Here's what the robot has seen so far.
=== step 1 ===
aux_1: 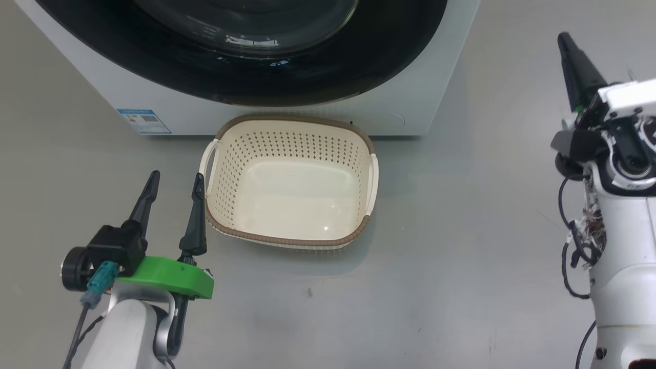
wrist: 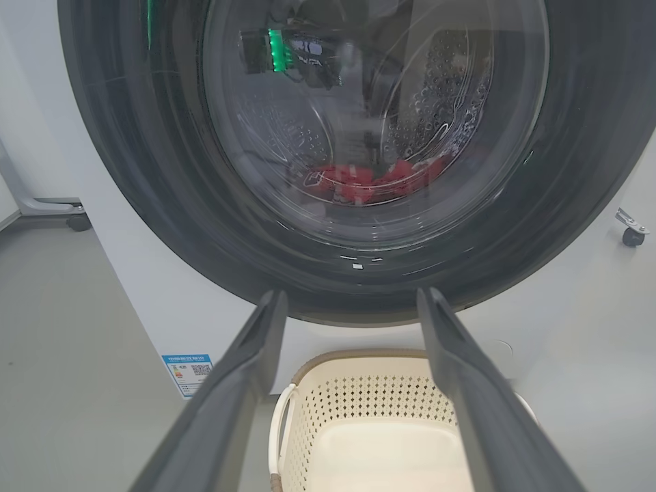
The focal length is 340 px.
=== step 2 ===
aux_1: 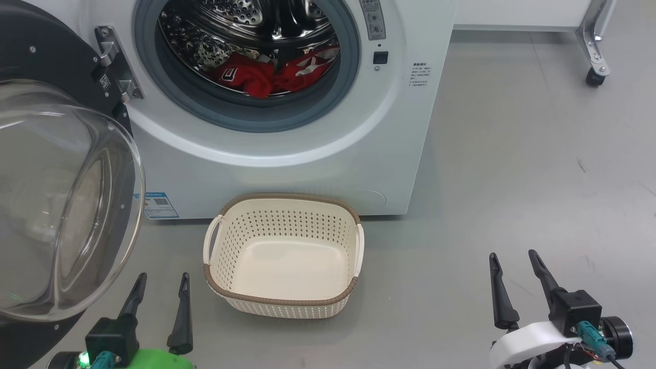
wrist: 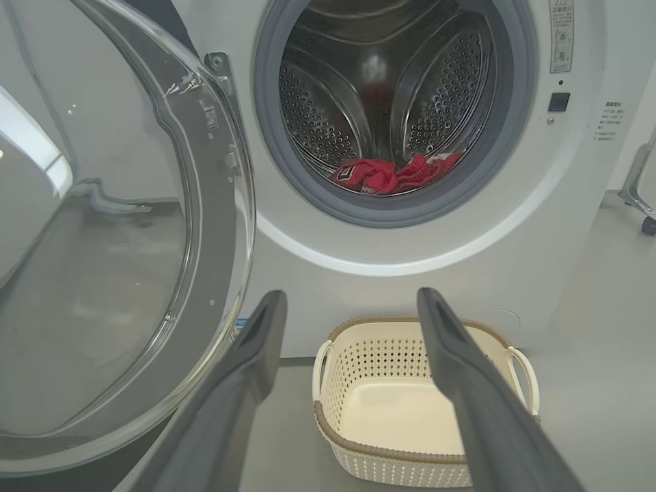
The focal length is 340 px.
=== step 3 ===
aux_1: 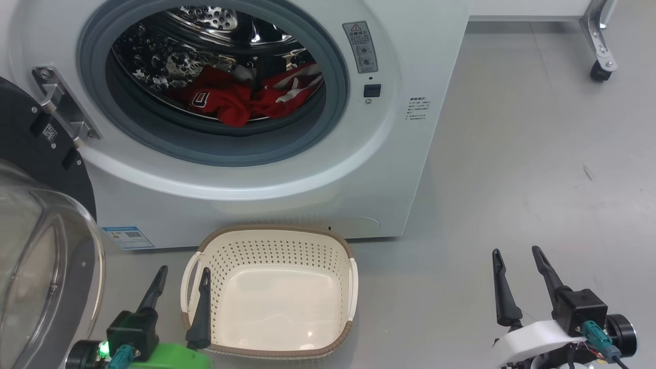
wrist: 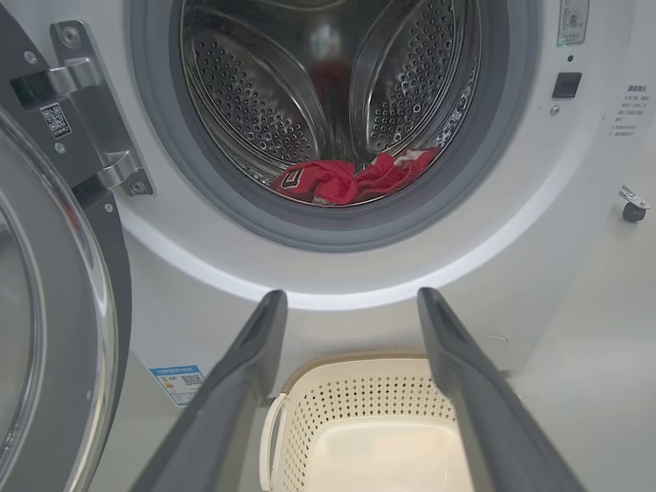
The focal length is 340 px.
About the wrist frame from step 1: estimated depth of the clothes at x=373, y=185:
0.39 m
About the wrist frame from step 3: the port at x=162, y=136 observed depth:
0.27 m
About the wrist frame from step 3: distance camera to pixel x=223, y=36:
0.51 m
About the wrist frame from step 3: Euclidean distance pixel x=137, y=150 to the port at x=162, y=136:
0.02 m
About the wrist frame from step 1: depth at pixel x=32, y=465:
0.44 m
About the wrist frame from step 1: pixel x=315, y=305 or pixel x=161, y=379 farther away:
pixel x=161, y=379
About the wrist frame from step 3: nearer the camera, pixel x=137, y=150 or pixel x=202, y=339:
pixel x=137, y=150
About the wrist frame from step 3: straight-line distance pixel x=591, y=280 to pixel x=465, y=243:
0.53 m
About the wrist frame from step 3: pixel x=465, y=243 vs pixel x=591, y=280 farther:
pixel x=591, y=280
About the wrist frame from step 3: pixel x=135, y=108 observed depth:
0.26 m
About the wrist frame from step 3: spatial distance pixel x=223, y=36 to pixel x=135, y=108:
0.33 m
